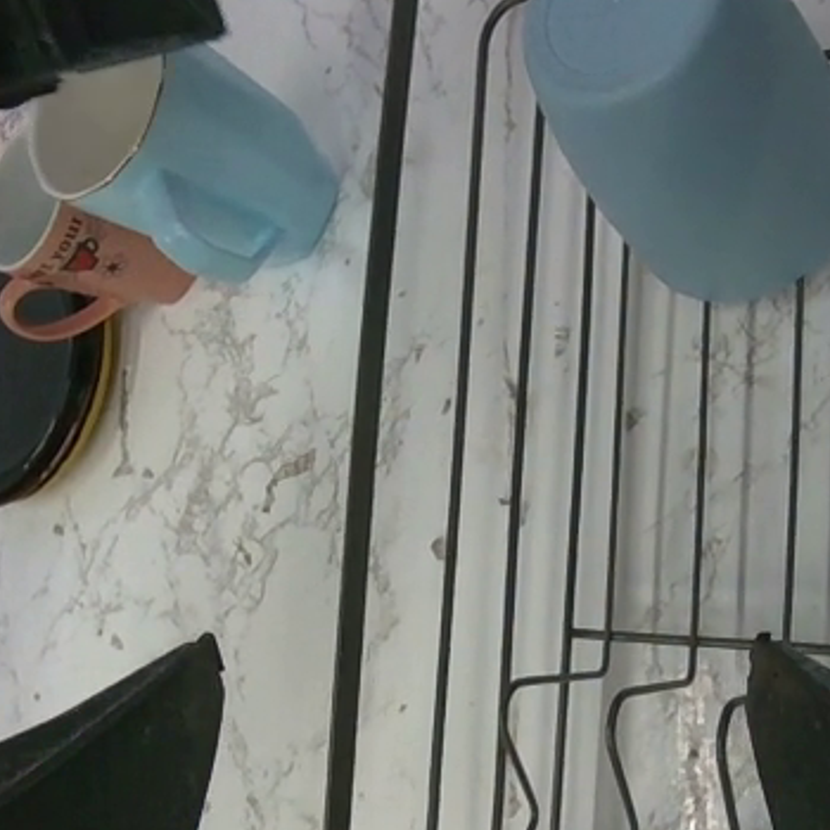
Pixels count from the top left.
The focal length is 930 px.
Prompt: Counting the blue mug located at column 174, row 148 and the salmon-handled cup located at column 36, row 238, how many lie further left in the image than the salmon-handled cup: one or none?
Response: none

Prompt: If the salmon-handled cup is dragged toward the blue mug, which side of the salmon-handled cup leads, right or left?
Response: right

